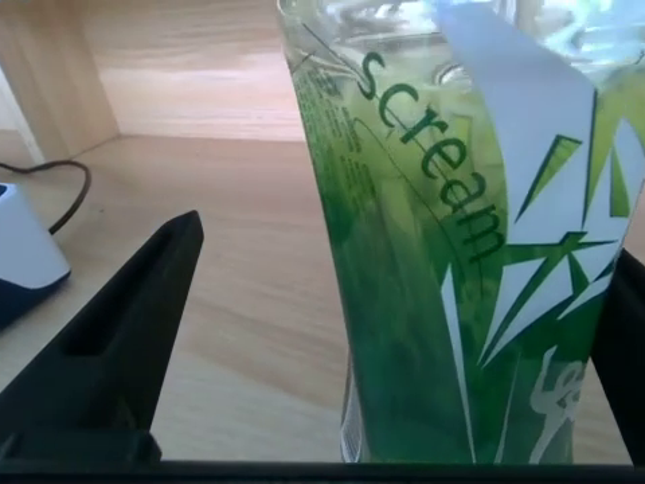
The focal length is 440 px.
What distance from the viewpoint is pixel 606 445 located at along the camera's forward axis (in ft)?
0.514

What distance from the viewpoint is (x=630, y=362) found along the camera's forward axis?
3.28 inches

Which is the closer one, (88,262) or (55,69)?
(88,262)

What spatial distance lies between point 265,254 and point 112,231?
13.7 cm

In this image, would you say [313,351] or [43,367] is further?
[313,351]

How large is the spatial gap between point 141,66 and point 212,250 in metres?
0.312

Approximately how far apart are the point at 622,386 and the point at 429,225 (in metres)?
0.058

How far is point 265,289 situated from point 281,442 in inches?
3.89

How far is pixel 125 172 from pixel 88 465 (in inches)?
17.29

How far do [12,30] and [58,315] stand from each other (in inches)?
13.55

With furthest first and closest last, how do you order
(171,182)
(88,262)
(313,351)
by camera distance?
(171,182) → (88,262) → (313,351)

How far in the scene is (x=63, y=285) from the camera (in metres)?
0.293

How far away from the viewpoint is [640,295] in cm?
8.7

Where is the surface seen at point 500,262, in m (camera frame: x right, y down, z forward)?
(0.028, 0.003, 0.069)

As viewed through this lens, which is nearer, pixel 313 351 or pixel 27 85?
pixel 313 351

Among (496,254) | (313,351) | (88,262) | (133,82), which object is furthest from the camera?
(133,82)

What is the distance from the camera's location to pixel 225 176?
0.409 m

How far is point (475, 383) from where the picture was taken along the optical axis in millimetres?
81

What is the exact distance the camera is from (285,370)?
20.6 centimetres

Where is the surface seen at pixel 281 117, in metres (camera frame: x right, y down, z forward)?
(-0.041, -0.129, 0.463)

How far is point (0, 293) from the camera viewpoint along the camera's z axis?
0.255 meters

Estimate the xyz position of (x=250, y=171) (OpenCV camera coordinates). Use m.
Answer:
(-0.065, -0.064, 0.410)

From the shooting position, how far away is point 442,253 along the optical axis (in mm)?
69
